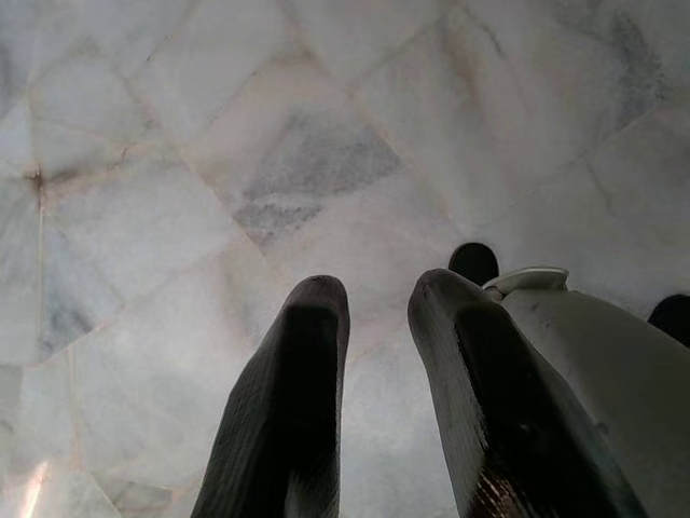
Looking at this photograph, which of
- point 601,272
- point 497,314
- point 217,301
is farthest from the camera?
point 217,301

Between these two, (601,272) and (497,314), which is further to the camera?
(601,272)

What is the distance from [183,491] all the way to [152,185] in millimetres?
505

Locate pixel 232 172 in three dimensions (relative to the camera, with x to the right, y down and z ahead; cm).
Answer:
(-18.3, -13.5, 69.4)

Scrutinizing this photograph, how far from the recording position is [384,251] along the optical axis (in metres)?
0.662

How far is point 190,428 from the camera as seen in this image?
2.346ft

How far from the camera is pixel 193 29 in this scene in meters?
0.706

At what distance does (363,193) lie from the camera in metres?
0.665

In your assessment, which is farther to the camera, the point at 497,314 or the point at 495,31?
the point at 495,31

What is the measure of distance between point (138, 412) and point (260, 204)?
1.325ft

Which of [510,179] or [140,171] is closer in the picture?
[510,179]

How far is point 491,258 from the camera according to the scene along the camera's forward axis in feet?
2.094

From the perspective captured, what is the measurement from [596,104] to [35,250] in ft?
3.039

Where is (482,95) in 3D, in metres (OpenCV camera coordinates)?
(0.197, -0.238, 0.645)

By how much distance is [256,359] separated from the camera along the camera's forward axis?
0.081m

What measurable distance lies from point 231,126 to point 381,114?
0.775 ft

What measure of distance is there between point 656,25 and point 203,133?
67.9 centimetres

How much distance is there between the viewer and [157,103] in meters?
0.713

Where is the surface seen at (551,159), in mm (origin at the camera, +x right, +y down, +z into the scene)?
(292, -142, 631)

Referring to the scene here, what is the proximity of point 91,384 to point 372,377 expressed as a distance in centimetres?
48.0

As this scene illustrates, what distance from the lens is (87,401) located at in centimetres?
74.4

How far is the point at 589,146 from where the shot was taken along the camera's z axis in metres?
0.624

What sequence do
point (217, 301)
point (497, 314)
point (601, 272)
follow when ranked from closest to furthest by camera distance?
1. point (497, 314)
2. point (601, 272)
3. point (217, 301)
